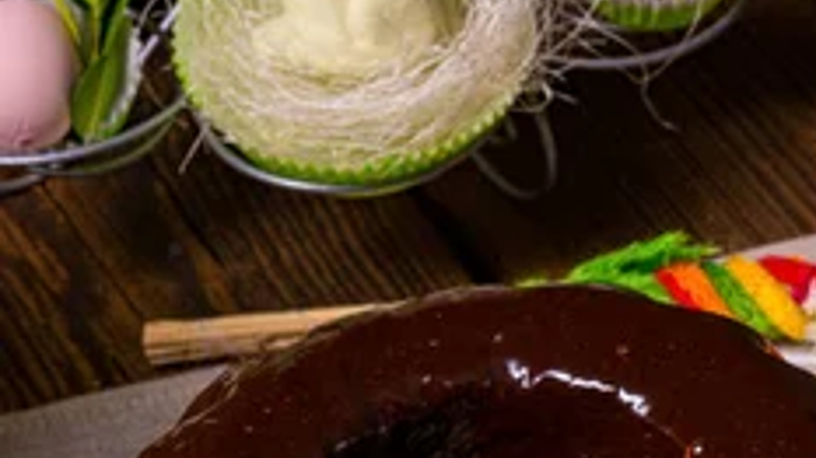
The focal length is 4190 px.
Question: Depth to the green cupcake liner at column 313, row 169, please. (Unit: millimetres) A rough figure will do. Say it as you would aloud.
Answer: Eight hundred ninety-five millimetres

